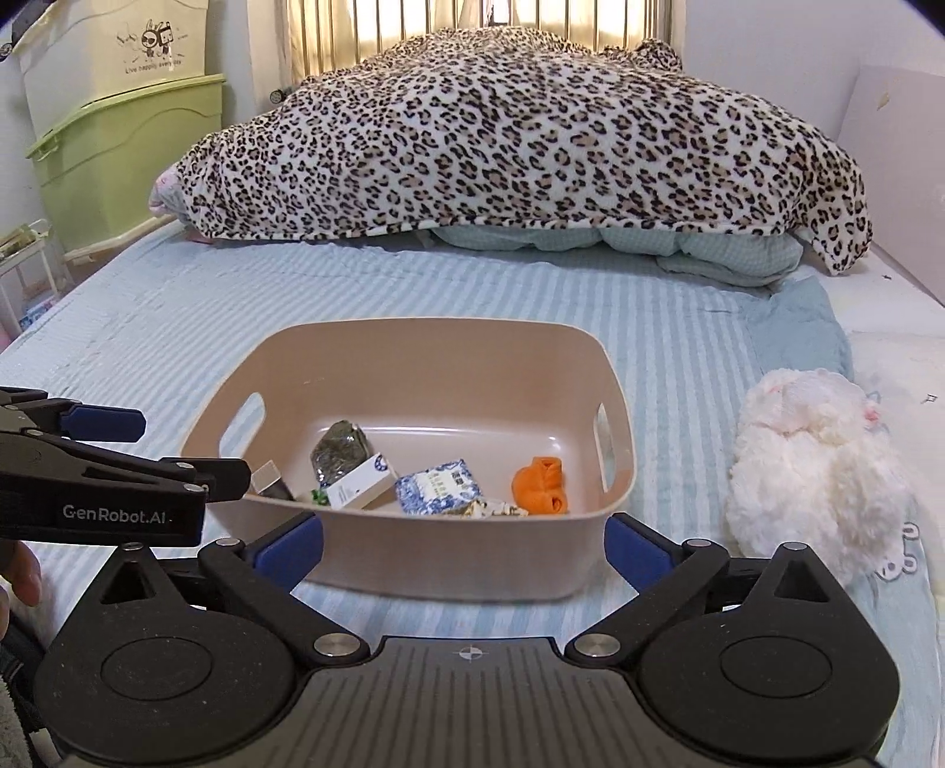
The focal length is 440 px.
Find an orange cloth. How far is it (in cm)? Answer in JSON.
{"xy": [541, 483], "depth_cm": 34.4}
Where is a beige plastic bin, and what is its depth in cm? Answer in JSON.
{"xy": [414, 340], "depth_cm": 37.3}
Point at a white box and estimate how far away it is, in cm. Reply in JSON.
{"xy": [362, 485], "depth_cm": 34.1}
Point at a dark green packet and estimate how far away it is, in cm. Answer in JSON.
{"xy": [340, 449], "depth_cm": 37.4}
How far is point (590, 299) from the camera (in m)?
0.602
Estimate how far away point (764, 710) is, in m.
0.037
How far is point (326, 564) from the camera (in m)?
0.260
